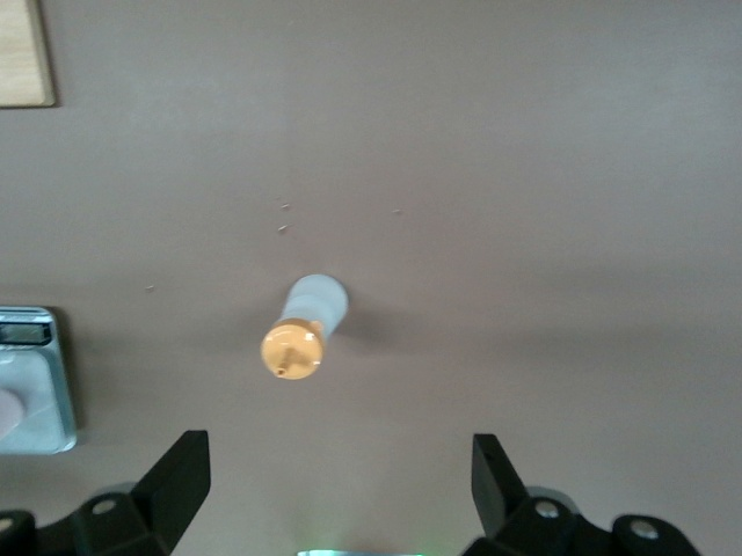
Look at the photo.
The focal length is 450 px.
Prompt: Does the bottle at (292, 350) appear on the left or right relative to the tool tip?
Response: left

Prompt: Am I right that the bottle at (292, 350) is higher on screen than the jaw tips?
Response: yes

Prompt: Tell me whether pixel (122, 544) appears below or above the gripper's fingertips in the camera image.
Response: below

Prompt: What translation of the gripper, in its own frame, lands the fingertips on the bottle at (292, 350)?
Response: left by 5.9 cm / down by 2.9 cm / forward by 23.2 cm

